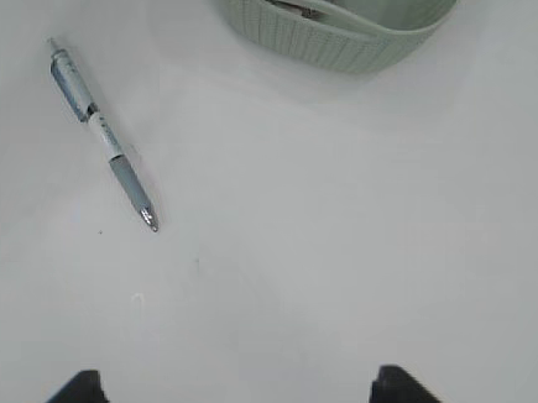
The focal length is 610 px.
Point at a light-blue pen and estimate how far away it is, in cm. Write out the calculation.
Position in the image: (69, 80)
Edges: (51, 47), (154, 231)
Size in pixels = √((154 - 51)² + (231 - 47)²) = 211 px
Real size ≈ 14.7 cm
Depth = focal length × real size / size in pixels = 610 × 14.7 / 211 = 42.5 cm
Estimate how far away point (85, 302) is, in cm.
40.2
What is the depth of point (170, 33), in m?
0.43
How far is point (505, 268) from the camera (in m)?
0.42
